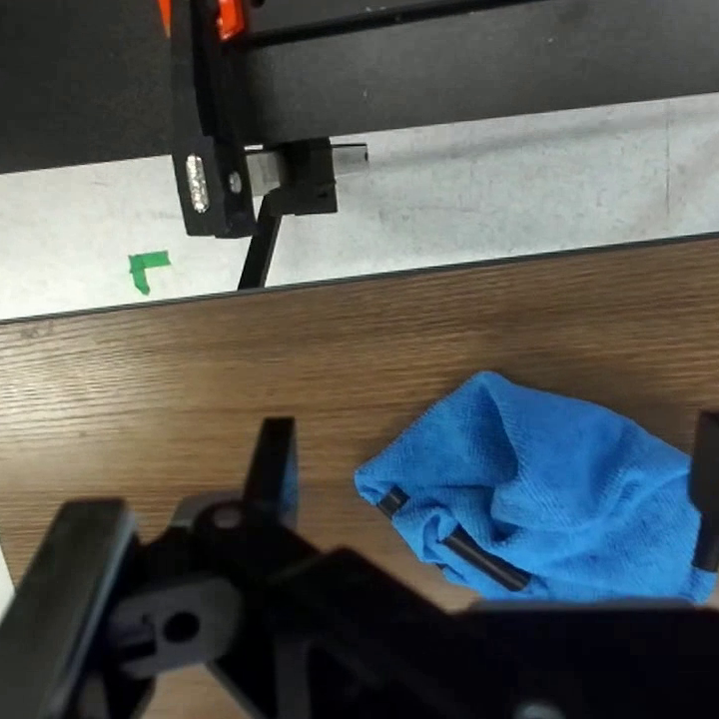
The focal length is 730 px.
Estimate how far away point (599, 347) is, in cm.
34.6
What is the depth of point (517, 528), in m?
0.333
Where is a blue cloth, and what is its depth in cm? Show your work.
Location: (518, 465)
Edges: (383, 452), (693, 548)
Size in the image = √((693 - 383)² + (548 - 452)²) = 325 px
Actual size ≈ 15.2 cm
Depth = focal length × actual size / size in the image = 730 × 15.2 / 325 = 34.1 cm
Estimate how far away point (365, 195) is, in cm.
107.4
